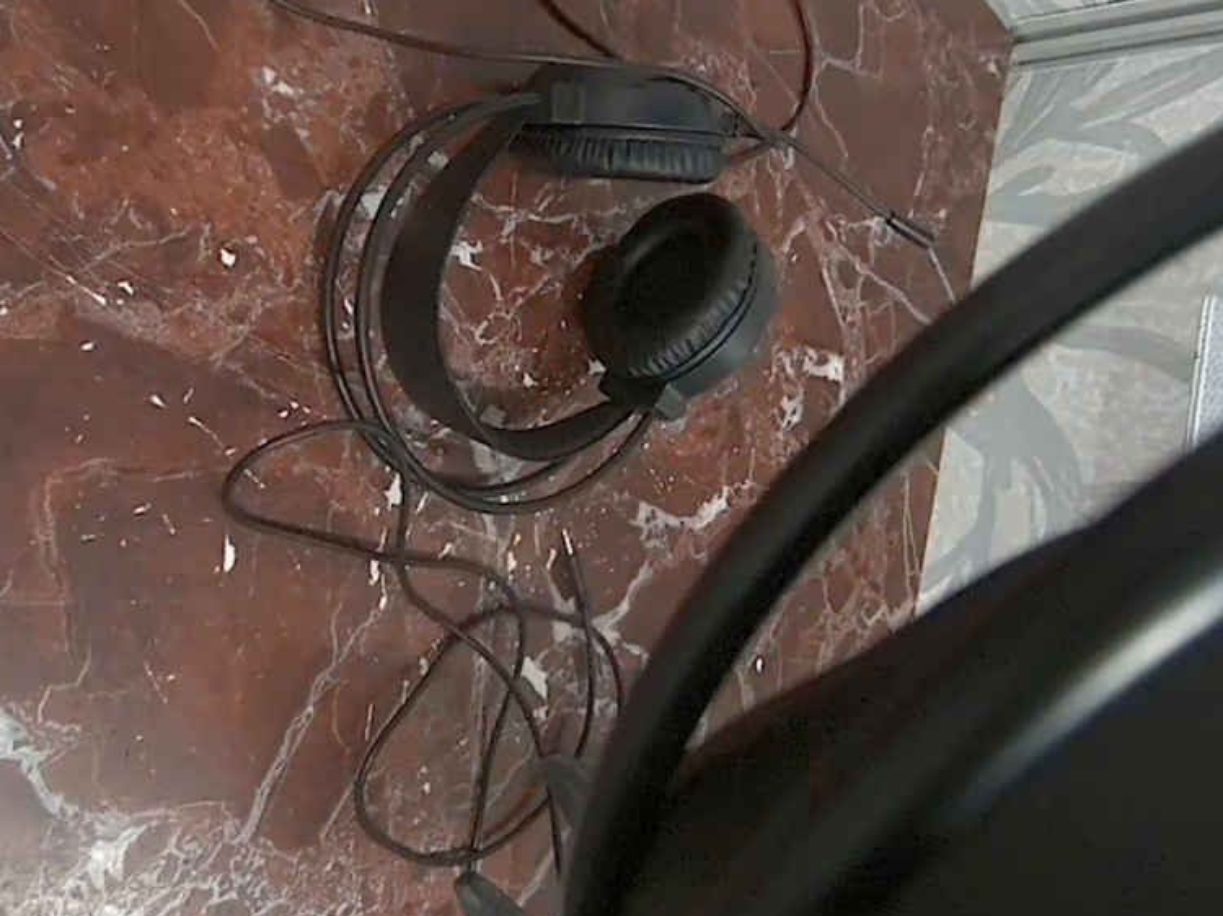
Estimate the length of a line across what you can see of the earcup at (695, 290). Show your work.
Real span ≈ 10.0 cm
Opposite edges: (583, 303), (770, 283)
Span in the image = sqrt((770 - 583)^2 + (303 - 283)^2) = 188 px
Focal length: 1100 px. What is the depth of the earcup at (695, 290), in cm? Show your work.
Distance = focal length * real span / span in the image = 1100 * 10.0 / 188 = 58.5 cm
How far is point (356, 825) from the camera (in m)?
0.51
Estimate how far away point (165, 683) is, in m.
0.44
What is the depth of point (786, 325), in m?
0.73
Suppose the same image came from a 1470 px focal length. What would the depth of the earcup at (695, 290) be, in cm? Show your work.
Distance = focal length * real span / span in the image = 1470 * 10.0 / 188 = 78.2 cm
